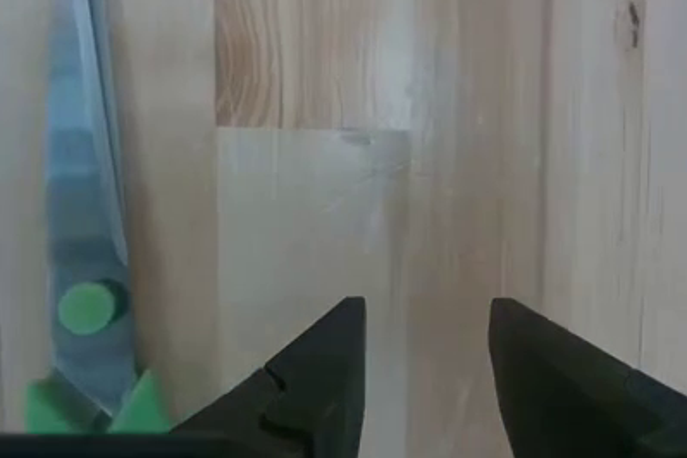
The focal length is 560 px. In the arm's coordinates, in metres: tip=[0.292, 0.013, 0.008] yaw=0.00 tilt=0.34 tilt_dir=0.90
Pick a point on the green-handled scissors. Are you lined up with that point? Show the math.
Green-handled scissors: pixel (83, 283)
Going straight down, the gripper lands at: (401, 294)
Offset right in the image ≈ -0.067 m
Offset up in the image ≈ 0.007 m
Image right, in the arm's axes = (cos(yaw), sin(yaw)) = (cos(0.00), sin(0.00)) = (1.000, 0.000)
Image up, in the arm's axes = (-sin(yaw), cos(yaw)) = (0.000, 1.000)
Move = offset right * image right + offset up * image up = -0.067 * (1.000, 0.000) + 0.007 * (0.000, 1.000) = (-0.067, 0.007) m
Goal = tip + move = (0.292, 0.013) + (-0.067, 0.007) = (0.225, 0.020) m
Distance to move = sqrt((-0.067)^2 + 0.007^2) = 0.067 m
Lined up (within 0.02 m)? 0.067 >= 0.02, so no
